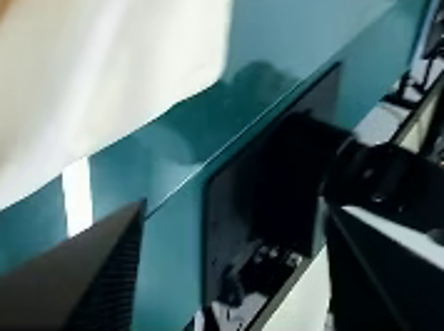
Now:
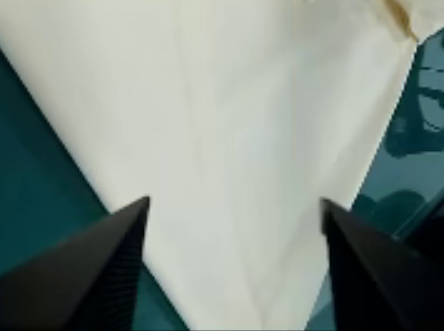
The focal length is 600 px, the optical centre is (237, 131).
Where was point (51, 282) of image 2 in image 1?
on the gripper
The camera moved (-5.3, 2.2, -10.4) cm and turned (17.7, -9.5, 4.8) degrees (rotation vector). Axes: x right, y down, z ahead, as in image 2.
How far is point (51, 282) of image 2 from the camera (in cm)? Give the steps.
In image 1: it moves with the camera, so can't triangulate
Estimated depth ≈ 8.1 cm
